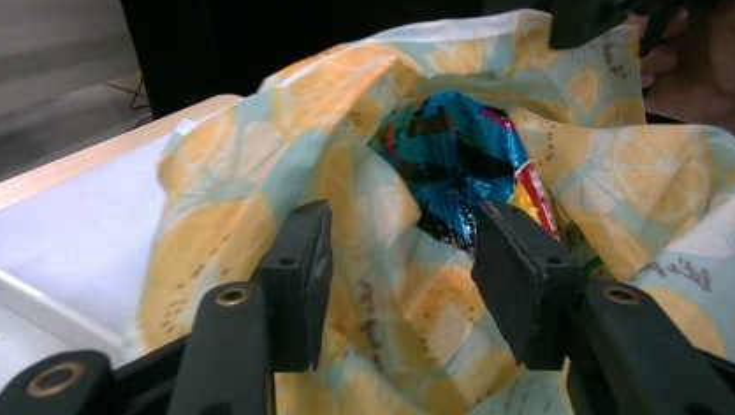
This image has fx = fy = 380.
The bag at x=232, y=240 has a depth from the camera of 0.092 m.
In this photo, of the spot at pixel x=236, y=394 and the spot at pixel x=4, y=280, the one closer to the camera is the spot at pixel x=236, y=394.
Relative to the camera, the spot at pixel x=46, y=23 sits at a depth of 1.256 m.
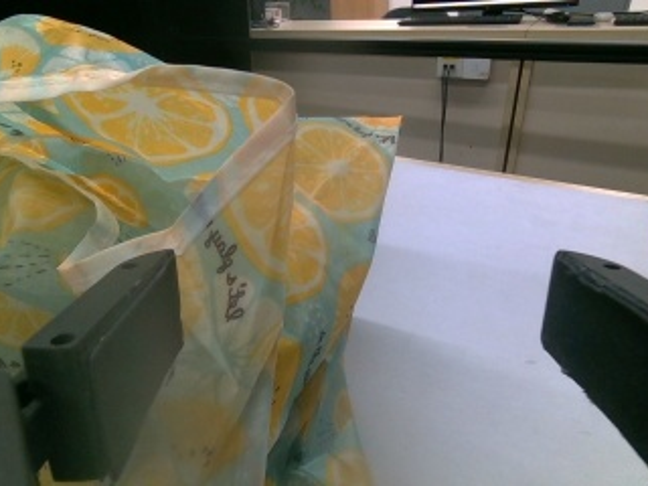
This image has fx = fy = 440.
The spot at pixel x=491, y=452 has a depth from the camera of 0.220 m.
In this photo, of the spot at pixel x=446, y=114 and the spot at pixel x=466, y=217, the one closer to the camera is the spot at pixel x=466, y=217.
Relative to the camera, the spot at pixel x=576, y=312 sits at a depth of 0.087 m.
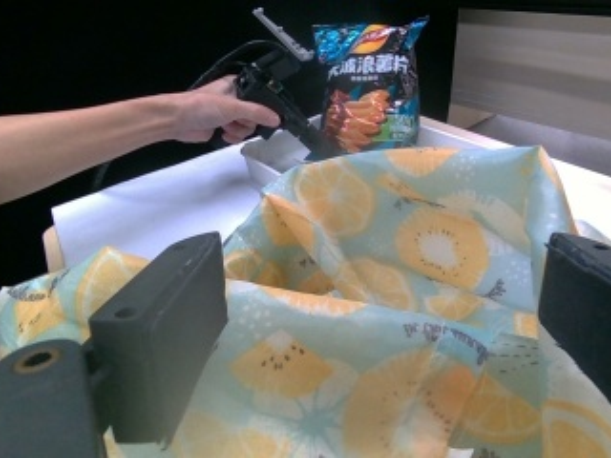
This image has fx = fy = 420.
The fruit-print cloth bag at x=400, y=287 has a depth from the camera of 0.231 m.
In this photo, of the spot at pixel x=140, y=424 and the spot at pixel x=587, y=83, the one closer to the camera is the spot at pixel x=140, y=424.
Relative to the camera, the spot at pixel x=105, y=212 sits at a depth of 0.556 m.
